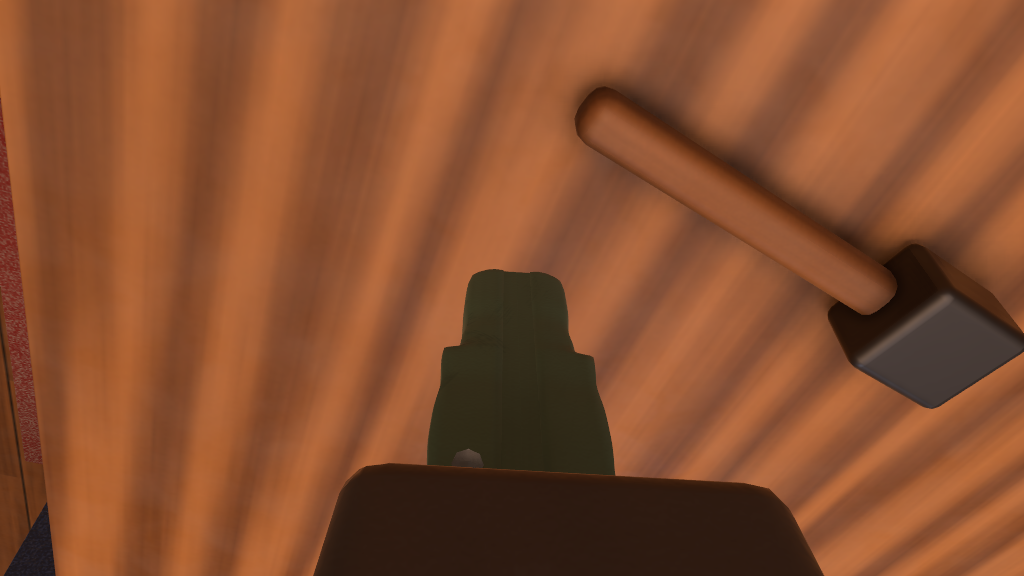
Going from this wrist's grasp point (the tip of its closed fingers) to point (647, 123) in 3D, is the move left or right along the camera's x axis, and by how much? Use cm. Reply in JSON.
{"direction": "right", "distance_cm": 5.1}

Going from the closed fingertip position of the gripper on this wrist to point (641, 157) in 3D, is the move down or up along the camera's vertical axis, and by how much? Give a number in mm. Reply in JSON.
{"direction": "up", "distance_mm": 54}

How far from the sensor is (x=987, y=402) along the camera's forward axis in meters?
0.396

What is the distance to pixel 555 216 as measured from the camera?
1.050 feet

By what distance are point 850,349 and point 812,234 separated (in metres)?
0.063

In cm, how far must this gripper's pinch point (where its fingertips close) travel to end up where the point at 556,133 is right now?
14.3

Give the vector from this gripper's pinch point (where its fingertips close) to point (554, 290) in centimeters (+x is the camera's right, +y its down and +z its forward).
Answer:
(0.9, -0.3, -1.3)

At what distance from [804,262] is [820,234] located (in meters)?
0.013

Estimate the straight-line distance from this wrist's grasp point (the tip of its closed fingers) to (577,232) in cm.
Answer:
16.2

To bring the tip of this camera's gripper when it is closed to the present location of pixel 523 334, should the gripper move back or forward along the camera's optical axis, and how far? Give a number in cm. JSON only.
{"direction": "back", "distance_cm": 3.2}

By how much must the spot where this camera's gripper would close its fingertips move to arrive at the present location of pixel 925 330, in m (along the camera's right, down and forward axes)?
(0.177, 0.015, 0.139)

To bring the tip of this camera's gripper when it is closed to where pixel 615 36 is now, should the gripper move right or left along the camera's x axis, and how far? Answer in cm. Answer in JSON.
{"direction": "right", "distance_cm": 3.8}

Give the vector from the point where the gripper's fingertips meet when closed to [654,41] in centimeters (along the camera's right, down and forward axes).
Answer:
(5.3, -9.6, 10.1)

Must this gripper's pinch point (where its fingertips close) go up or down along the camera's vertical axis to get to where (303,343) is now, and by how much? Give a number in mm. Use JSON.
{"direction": "down", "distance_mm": 25}

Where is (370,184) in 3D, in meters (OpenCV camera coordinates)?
(-0.061, -0.045, 0.310)

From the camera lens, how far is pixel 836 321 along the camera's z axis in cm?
34.1

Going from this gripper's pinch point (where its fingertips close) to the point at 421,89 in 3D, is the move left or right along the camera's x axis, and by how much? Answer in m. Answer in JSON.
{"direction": "left", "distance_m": 0.036}

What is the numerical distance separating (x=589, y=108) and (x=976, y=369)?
214mm

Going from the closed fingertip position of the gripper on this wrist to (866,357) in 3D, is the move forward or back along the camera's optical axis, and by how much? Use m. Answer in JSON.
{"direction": "forward", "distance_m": 0.151}

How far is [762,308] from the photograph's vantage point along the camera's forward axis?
354 millimetres
